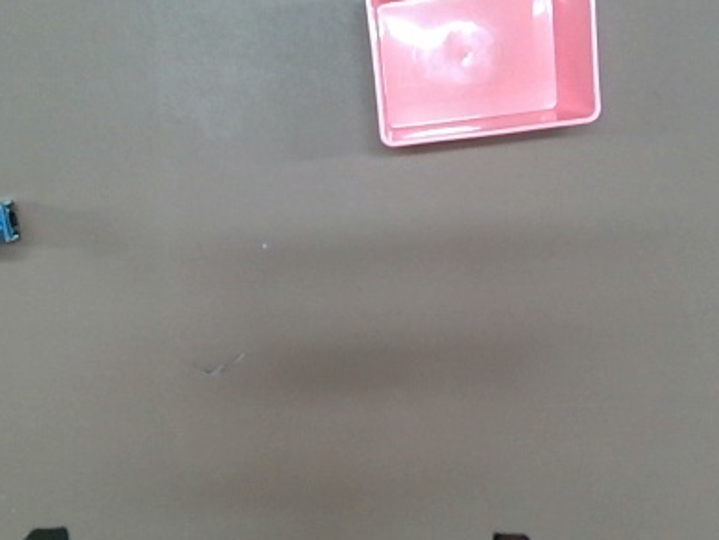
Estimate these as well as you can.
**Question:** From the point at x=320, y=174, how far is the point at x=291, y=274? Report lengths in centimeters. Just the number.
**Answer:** 8.1

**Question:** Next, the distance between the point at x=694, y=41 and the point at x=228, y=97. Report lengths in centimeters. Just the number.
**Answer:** 34.4

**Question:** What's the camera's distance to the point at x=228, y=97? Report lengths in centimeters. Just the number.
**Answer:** 53.4

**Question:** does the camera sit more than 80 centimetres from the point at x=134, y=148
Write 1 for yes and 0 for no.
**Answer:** 0

